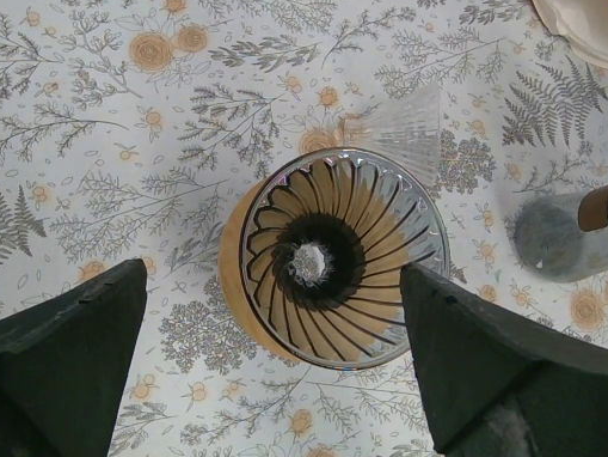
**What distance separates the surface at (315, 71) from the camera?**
about 461mm

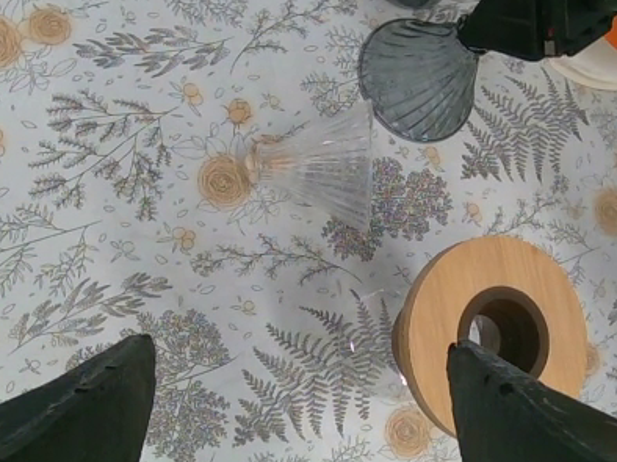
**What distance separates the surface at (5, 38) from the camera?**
about 421mm

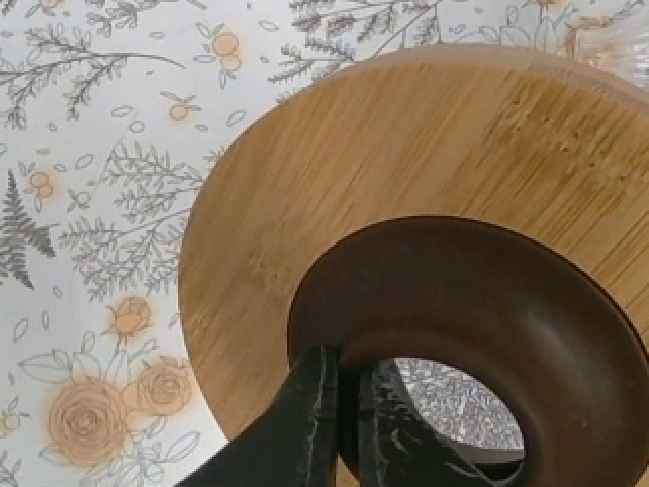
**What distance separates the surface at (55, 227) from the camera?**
about 404mm

